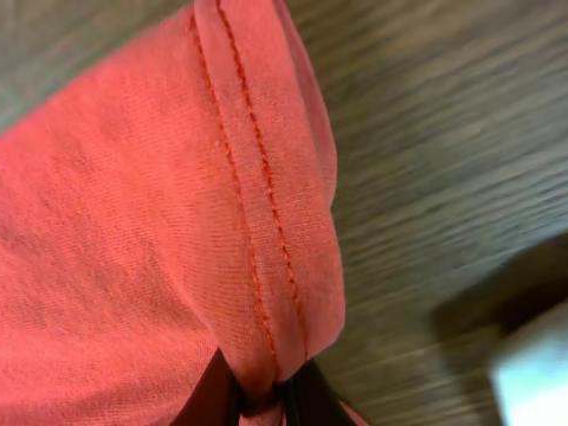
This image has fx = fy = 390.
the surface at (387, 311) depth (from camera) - 9.5 centimeters.
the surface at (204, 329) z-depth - 9.5 centimeters.
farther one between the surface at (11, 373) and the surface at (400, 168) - The surface at (11, 373).
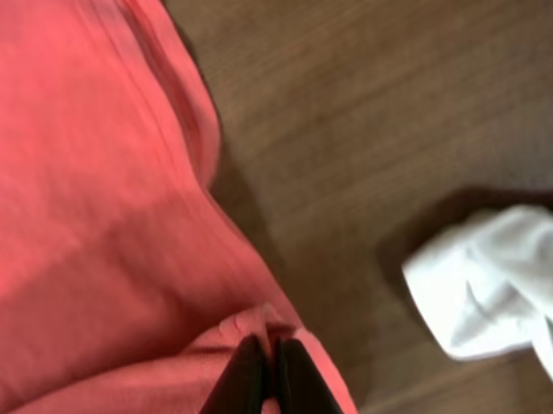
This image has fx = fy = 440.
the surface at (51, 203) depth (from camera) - 19.3 centimeters.
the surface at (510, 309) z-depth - 16.5 centimeters.
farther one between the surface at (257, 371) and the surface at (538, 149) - The surface at (538, 149).
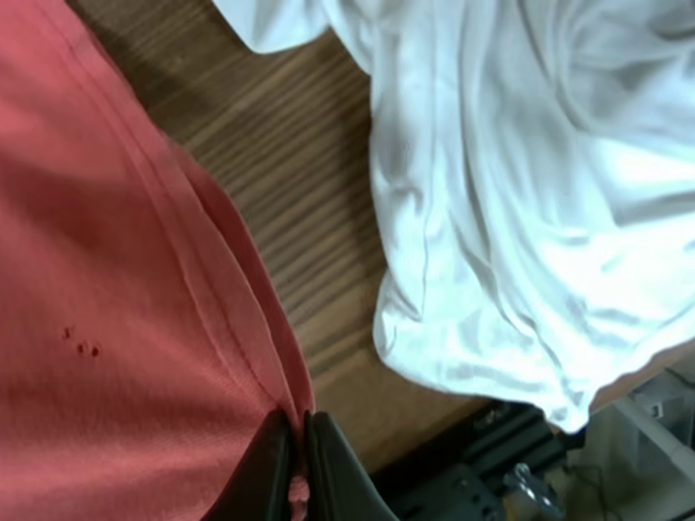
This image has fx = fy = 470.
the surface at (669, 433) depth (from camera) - 155.9 centimeters.
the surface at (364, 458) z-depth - 29.6 centimeters.
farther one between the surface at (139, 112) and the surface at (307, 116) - The surface at (307, 116).
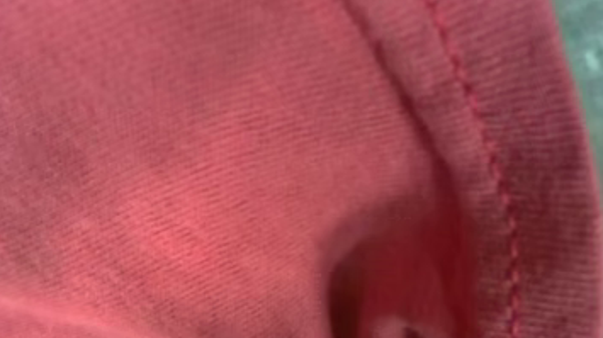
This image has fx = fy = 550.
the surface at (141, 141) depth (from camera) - 7.5 centimeters.
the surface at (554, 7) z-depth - 6.7 centimeters.
